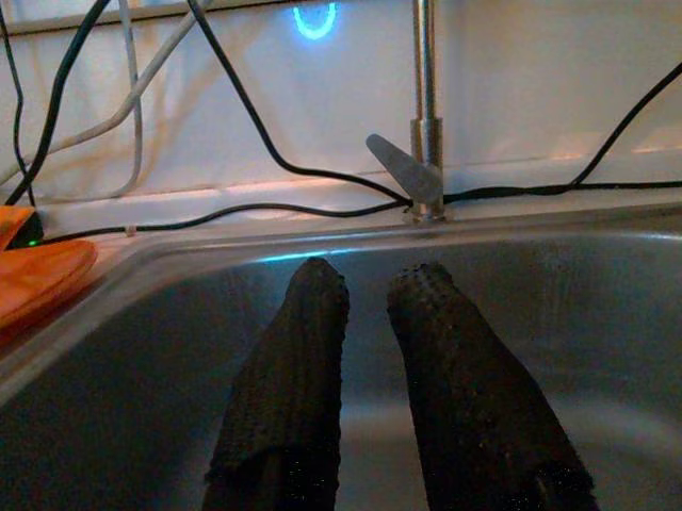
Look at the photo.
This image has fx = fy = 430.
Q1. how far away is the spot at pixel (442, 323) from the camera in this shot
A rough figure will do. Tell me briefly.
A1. That's 8 centimetres.

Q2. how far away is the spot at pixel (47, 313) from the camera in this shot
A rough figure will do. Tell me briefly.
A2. That's 27 centimetres.

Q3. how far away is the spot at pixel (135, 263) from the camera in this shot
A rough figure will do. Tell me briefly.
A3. That's 35 centimetres.

